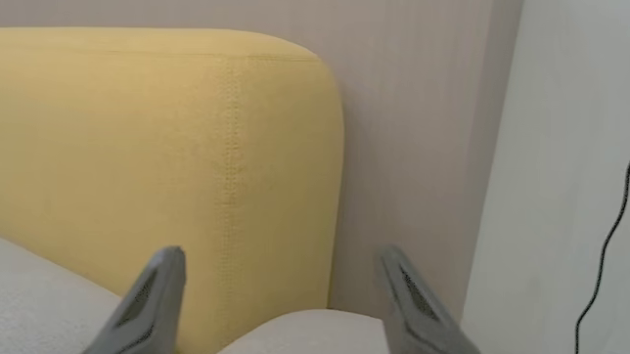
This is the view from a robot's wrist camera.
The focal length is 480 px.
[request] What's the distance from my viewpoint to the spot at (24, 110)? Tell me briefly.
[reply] 719 millimeters or so.
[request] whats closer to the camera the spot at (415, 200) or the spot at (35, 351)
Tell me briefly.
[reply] The spot at (35, 351) is closest.
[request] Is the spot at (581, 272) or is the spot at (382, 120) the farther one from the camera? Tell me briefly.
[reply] It would be the spot at (581, 272).
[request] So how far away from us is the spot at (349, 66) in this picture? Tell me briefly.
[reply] The spot at (349, 66) sits about 788 millimeters away.
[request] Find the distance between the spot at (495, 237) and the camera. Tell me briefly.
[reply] 971 millimeters or so.
